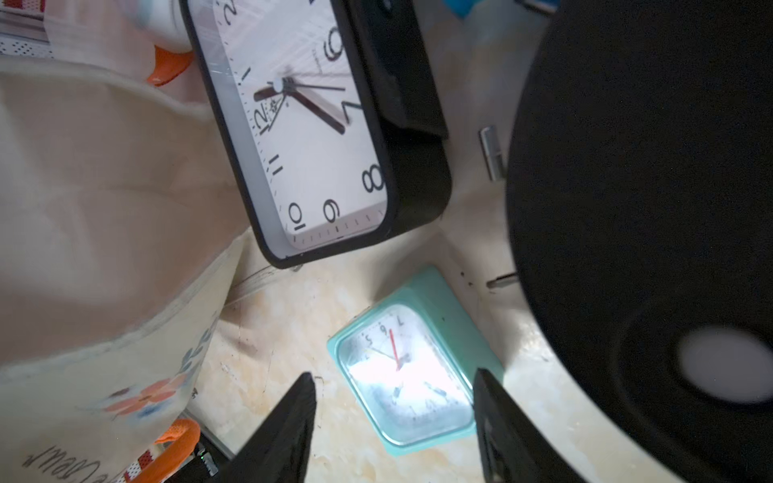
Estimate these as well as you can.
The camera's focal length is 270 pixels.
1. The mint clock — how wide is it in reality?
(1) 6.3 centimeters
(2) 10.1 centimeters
(1) 6.3 centimeters
